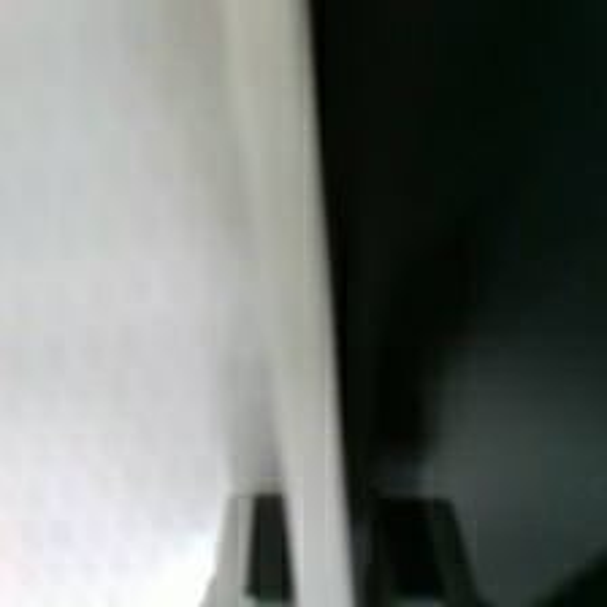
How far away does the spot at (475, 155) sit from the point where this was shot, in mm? 74 mm.
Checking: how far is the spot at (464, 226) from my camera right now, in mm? 77 mm.
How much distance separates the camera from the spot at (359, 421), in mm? 88 mm.
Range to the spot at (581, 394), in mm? 85 mm.
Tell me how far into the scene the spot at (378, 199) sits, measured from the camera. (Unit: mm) 76 mm.
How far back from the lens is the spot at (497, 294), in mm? 80 mm.
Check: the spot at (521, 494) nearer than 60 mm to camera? Nope.
